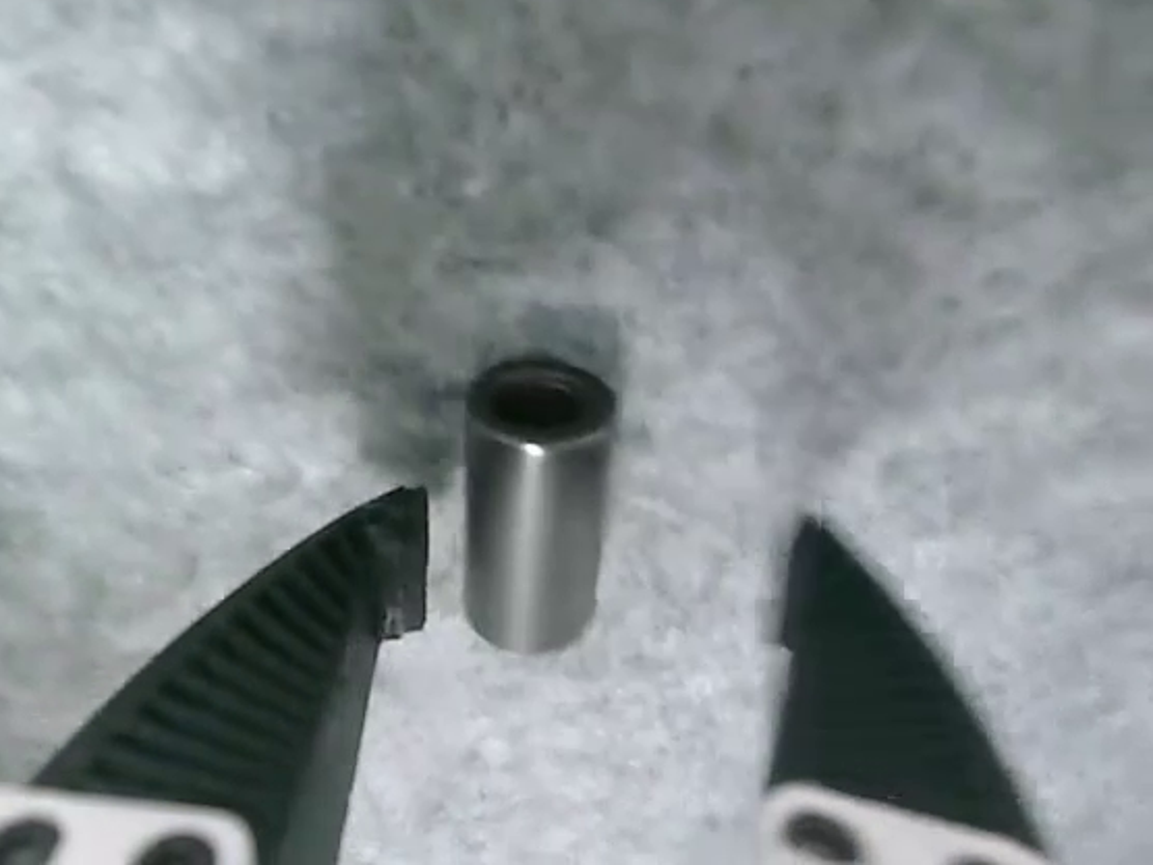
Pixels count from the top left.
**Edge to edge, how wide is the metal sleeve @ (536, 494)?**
1.7 cm.

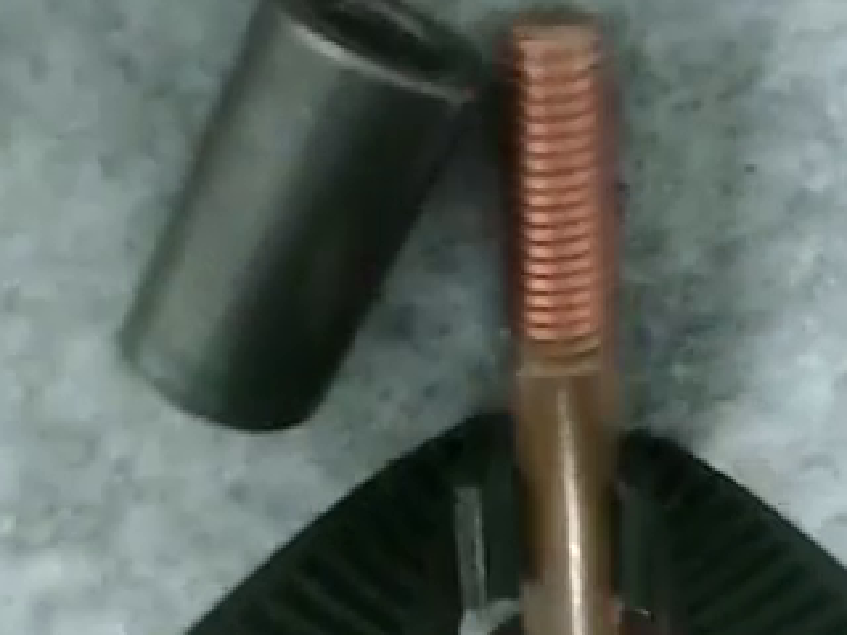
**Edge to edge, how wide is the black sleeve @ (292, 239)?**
2.0 cm.

